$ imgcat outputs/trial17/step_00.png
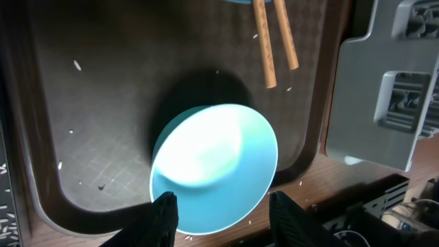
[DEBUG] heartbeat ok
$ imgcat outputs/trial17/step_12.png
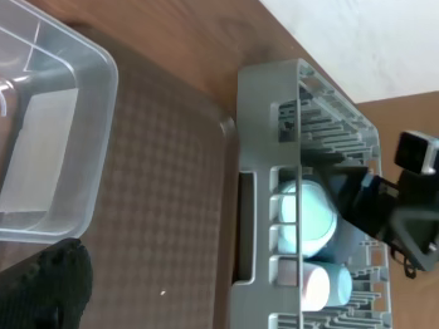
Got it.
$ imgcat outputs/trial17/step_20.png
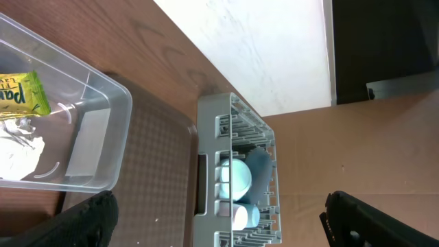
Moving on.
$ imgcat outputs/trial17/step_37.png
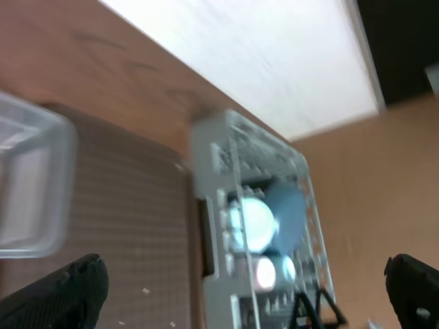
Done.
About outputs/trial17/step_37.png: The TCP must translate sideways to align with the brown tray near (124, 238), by 17.2 cm left.
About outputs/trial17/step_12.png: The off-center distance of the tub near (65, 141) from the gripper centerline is 15.3 cm left.
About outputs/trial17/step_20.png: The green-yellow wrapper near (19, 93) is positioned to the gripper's left.
